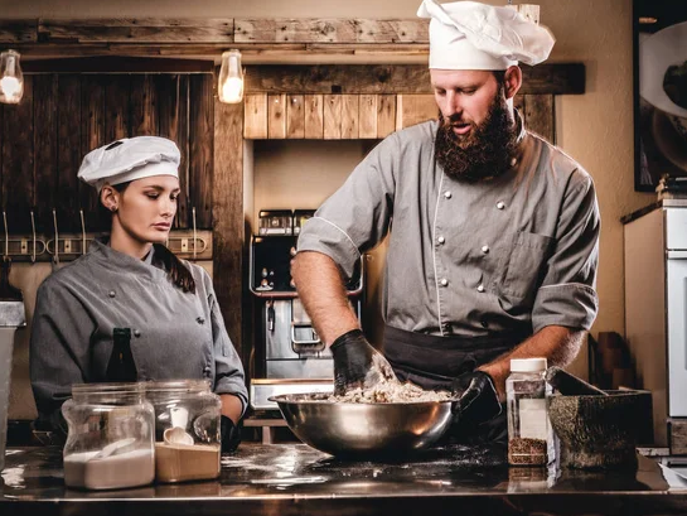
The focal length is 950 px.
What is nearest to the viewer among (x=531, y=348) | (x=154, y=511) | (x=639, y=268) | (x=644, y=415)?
(x=154, y=511)

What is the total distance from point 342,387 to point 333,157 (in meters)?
3.40

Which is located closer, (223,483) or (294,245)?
(223,483)

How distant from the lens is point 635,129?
15.7ft

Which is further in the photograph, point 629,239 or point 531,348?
point 629,239

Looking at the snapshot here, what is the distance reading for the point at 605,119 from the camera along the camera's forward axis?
16.0ft

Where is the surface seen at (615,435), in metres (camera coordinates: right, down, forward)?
(0.48, 0.31, 1.66)

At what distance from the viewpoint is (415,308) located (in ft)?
7.87

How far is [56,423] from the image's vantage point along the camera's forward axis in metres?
2.11

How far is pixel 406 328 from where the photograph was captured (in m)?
2.43

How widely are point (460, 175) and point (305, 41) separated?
247cm

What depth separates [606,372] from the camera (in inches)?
179

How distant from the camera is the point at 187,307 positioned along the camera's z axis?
8.92 ft

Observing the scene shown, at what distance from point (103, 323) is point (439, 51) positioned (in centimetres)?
111

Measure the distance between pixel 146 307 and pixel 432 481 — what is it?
1318 millimetres

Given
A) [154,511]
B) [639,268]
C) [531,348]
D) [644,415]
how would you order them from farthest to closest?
[639,268], [531,348], [644,415], [154,511]

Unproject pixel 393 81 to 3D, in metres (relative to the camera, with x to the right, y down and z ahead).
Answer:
(0.26, -0.91, 4.87)

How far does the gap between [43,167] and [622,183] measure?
116 inches

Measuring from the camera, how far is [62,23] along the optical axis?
4.65m

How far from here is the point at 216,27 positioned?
468 cm

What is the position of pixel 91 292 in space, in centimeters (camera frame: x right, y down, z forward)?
(-68, 9, 257)

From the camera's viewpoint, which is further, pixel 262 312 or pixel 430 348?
pixel 262 312

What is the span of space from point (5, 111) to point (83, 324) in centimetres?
280
